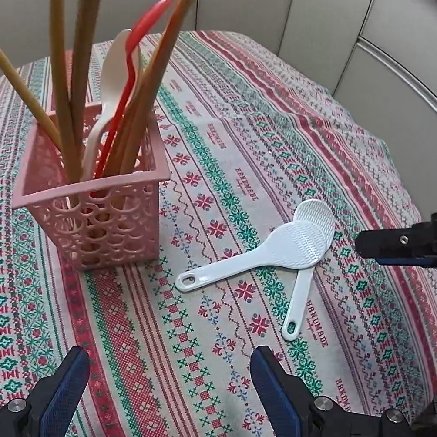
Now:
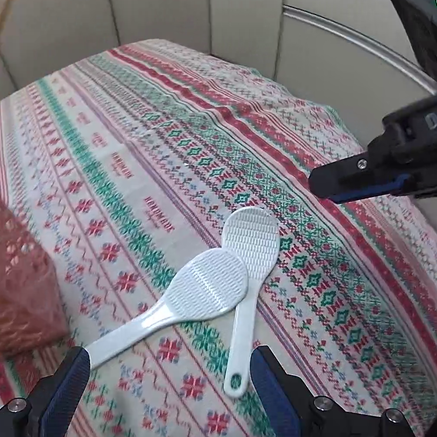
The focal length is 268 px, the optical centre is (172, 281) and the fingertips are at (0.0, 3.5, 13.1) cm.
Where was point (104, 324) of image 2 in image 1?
[192, 258]
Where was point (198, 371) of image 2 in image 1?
[264, 313]
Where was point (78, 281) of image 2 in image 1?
[172, 218]
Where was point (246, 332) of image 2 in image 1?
[303, 291]
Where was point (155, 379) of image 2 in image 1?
[230, 312]
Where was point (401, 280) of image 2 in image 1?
[413, 291]
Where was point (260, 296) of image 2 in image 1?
[315, 268]
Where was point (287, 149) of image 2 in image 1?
[346, 165]
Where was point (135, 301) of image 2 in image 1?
[222, 246]
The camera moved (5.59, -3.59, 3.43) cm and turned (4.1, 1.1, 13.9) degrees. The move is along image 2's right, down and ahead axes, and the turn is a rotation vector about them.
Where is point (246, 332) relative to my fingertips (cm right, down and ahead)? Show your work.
Same point in image 1: (303, 291)
Lens distortion: too large to triangulate
Depth by eye ≈ 17.0 cm
Right of the camera ≈ 4.9 cm
Down from the camera ≈ 3.3 cm
Offset = (right, down, depth) − fingertips = (4.9, 3.3, 17.0) − (0.0, 3.5, 13.1) = (4.9, -0.2, 3.9) cm
Between the fingers? no
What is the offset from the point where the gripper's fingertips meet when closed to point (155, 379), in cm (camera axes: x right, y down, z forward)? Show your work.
Same point in image 1: (230, 312)
Lens distortion: small
Without the rotation = (230, 312) rotated by (-4.1, -1.1, -13.9) degrees = (233, 317)
Shift in x = 233 − 155 = 78 px
Pixels from centre = 233 − 172 = 61 px
Depth = (focal length × move right − pixels from centre × move ahead) / shift = (268 × 5.59 − 61 × 3.43) / 78 = (1498.12 − 209.23) / 78 = 1288.89 / 78 = 16.5 cm
Right of the camera ≈ -1.1 cm
Down from the camera ≈ 6.3 cm
Offset = (right, down, depth) − fingertips = (-1.1, 6.3, 16.5) − (0.0, 3.5, 13.1) = (-1.1, 2.8, 3.4) cm
Between the fingers? no
